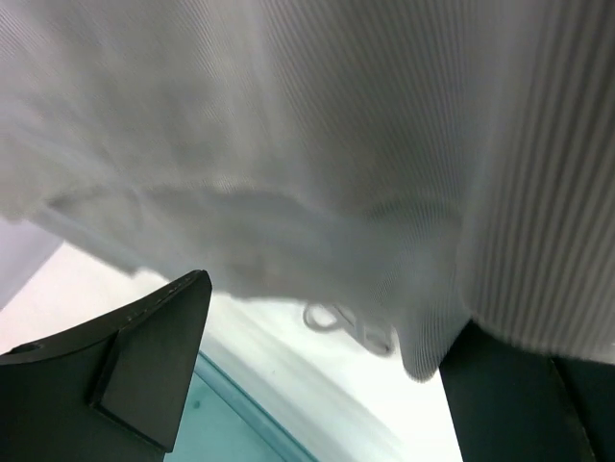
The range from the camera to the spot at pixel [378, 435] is 31 centimetres.
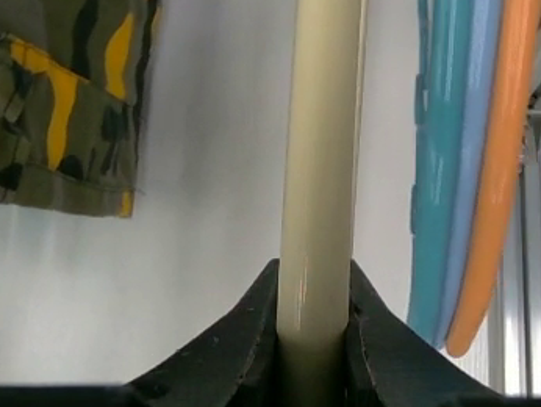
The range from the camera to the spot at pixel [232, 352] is 9 centimetres.
